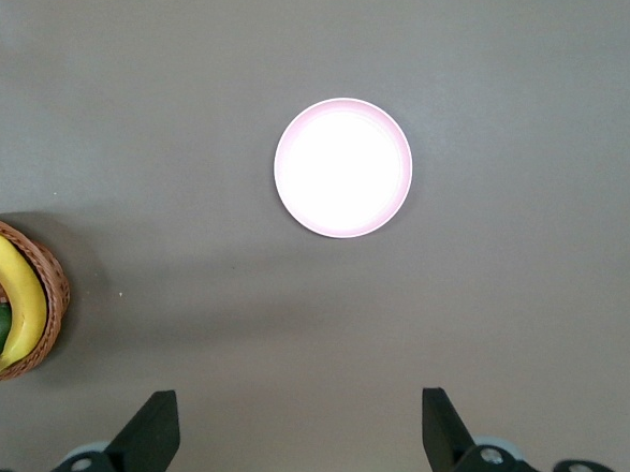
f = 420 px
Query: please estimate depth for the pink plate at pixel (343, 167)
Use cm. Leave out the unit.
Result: 60.3
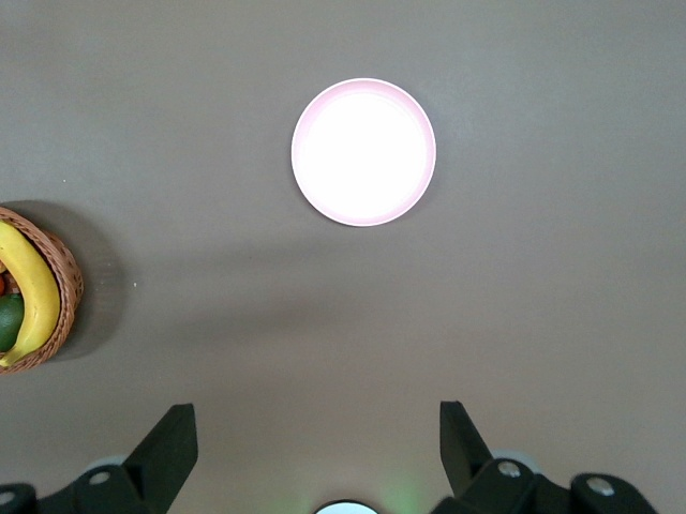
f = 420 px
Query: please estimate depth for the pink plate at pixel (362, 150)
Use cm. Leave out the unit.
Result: 57.3
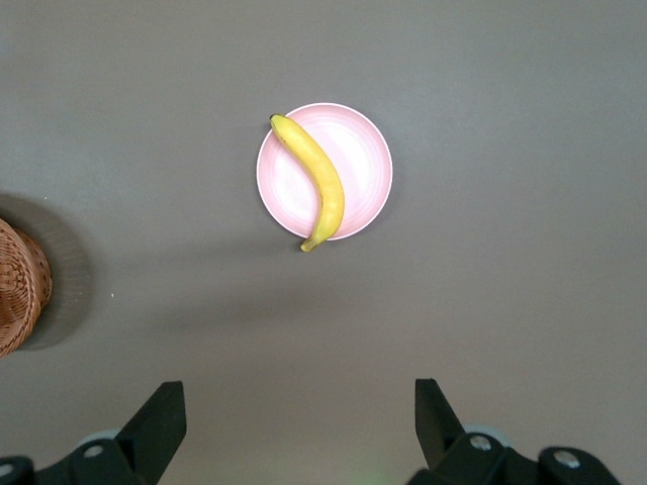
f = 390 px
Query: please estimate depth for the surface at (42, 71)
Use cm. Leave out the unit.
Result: 56.9
